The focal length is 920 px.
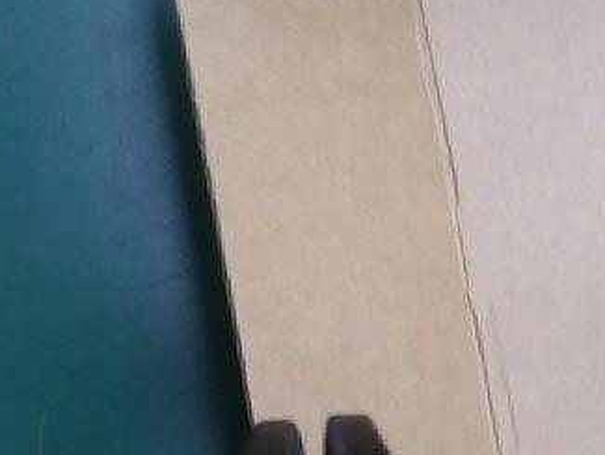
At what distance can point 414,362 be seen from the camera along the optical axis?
297 millimetres

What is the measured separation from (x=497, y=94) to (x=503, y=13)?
1.10 inches

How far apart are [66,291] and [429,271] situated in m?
0.12

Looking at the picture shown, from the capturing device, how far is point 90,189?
29.2 cm

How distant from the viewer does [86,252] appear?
0.29m

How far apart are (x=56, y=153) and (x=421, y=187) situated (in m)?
0.12

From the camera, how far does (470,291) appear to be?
0.31 m

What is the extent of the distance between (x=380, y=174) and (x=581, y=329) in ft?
0.29

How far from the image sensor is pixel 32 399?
0.928 feet

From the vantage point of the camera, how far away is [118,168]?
0.29m

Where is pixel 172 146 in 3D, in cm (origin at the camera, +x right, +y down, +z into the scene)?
(-4.2, -2.6, 29.7)

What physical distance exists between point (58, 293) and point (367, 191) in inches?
4.05

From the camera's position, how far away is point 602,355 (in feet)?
1.03

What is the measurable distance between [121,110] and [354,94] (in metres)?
0.07

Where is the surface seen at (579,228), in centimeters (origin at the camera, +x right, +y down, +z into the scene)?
(9.5, 0.0, 31.7)

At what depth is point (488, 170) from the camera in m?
0.31

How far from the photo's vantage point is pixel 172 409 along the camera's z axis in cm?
28.9

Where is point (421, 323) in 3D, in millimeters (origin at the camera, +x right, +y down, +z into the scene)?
(39, 31, 299)
